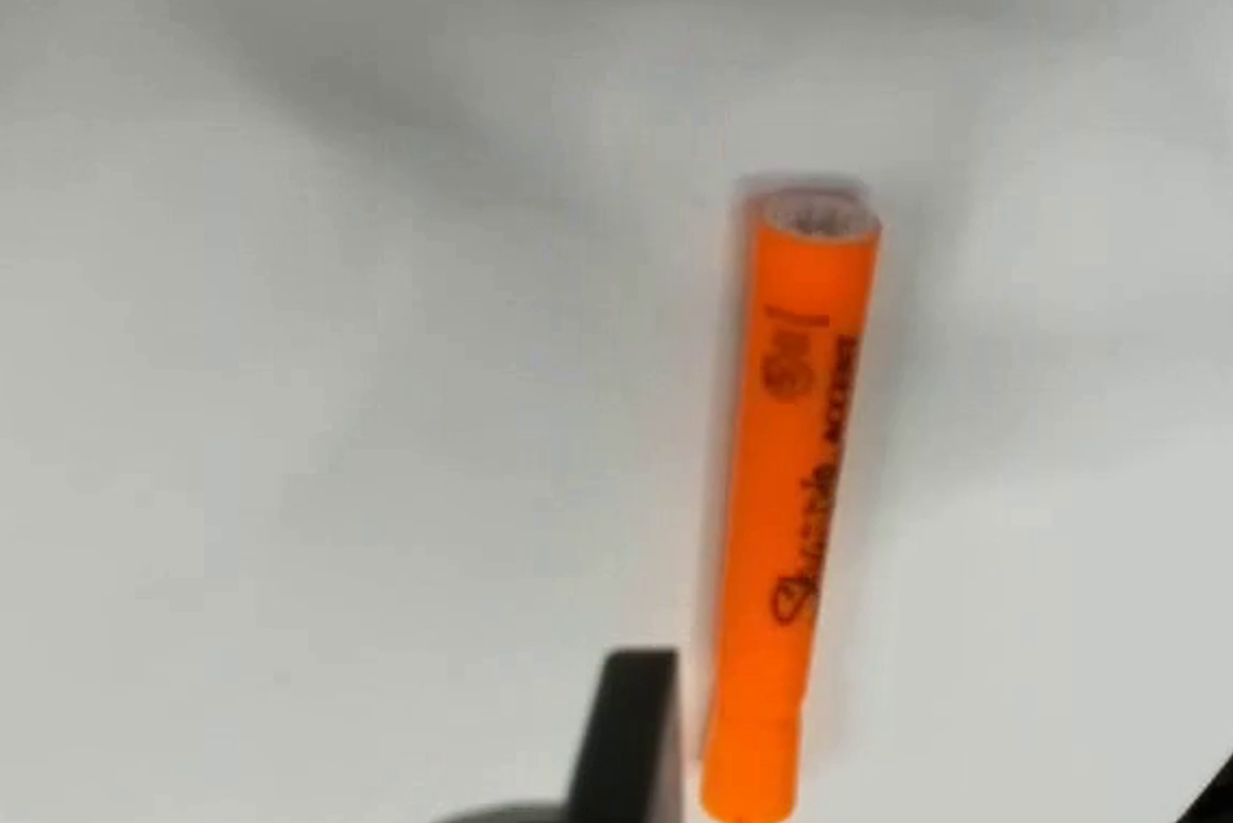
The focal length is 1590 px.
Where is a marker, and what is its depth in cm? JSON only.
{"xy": [784, 502], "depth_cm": 23.8}
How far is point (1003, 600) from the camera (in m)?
0.292
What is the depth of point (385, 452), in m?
0.251
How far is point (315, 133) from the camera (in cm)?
22.0
